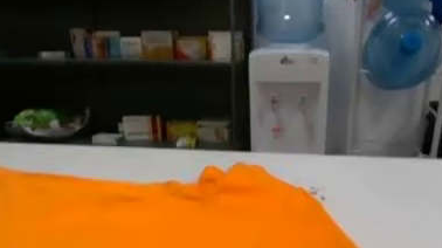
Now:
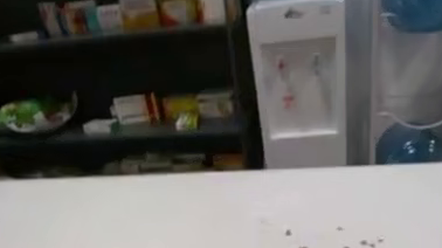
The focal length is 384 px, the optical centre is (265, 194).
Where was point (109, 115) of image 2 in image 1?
[116, 130]
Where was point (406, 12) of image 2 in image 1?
[378, 70]
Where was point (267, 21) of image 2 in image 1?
[265, 64]
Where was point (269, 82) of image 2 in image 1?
[262, 115]
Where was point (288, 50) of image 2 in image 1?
[280, 90]
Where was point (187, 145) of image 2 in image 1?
hidden
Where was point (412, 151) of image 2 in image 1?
hidden
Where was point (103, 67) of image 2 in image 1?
[117, 88]
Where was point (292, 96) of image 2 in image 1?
[281, 128]
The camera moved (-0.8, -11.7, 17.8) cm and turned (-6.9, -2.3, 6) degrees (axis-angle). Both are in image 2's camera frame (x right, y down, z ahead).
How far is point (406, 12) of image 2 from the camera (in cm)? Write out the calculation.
In image 1: (378, 70)
Lens distortion: small
Corrected for the turn = (378, 70) rotated by (6.9, 2.3, -6) degrees = (384, 2)
Shift in x = 384 - 406 = -22 px
Pixels from centre = 384 - 265 = 119 px
Depth = (focal length * move right - pixels from centre * move ahead) / shift = (384 * (-0.8) - 119 * 17.8) / (-22) = (-307.2 - 2118.2) / (-22) = -2425.4 / (-22) = 110.2 cm
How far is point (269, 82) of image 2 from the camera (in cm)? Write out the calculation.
In image 1: (262, 115)
Lens distortion: small
Corrected for the turn = (262, 115) rotated by (6.9, 2.3, -6) degrees = (267, 65)
Shift in y = 65 - 82 = -17 px
Pixels from centre = 65 - 194 = -129 px
Depth = (focal length * move down - pixels from centre * move ahead) / shift = (384 * (-11.7) - (-129) * 17.8) / (-17) = (-4492.8 - (-2296.2)) / (-17) = -2196.6 / (-17) = 129.2 cm
